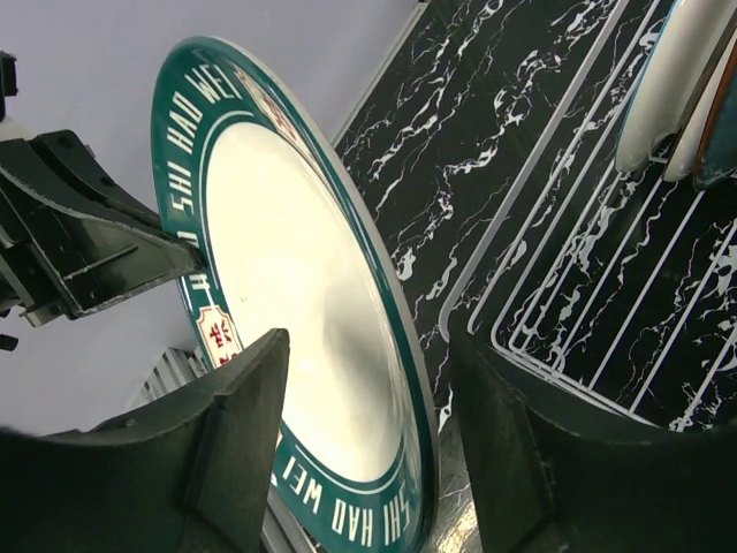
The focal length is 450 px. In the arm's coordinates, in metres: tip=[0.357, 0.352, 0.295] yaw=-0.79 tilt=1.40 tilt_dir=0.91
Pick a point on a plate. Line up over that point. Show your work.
Plate: at (694, 23)
Going straight down, the gripper lands at: (367, 340)
Error right in the picture ≈ 0.132 m
Error up in the picture ≈ 0.158 m
Picture right, in the arm's axes = (cos(yaw), sin(yaw)) = (cos(-0.79), sin(-0.79)) = (0.704, -0.710)
Picture up, in the arm's axes = (-sin(yaw), cos(yaw)) = (0.710, 0.704)
Move = error right × picture right + error up × picture up = 0.132 × (0.704, -0.710) + 0.158 × (0.710, 0.704) = (0.205, 0.018) m
Goal = tip + move = (0.357, 0.352) + (0.205, 0.018) = (0.562, 0.370) m
Length of the move = √(0.205² + 0.018²) = 0.206 m
Lined up to begin with (within 0.02 m)? 0.206 ≥ 0.02, so no
